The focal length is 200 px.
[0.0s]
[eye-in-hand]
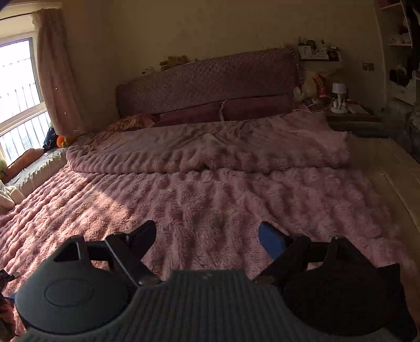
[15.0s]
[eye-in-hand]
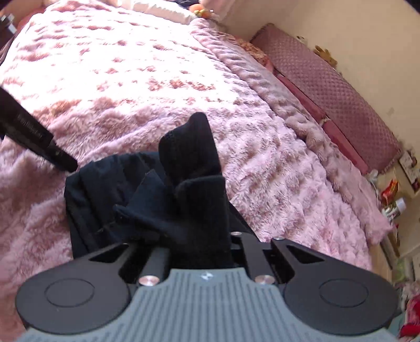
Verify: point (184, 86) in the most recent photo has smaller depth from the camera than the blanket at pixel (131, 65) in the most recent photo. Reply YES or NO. NO
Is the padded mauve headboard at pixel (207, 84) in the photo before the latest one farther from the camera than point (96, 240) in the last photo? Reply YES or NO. YES
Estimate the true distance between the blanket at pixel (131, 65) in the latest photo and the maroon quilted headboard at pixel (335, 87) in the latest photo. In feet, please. 6.3
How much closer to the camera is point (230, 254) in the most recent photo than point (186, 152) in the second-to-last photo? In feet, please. 2.4
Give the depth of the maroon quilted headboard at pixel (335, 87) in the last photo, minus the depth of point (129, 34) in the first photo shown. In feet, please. -1.0
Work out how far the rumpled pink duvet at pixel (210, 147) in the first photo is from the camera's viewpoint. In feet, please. 2.4
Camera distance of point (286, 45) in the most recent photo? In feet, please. 5.6
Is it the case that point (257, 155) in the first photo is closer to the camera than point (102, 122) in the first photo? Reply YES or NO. YES
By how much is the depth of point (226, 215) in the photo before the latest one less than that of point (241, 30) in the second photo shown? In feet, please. 3.9
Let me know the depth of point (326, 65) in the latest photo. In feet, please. 5.0
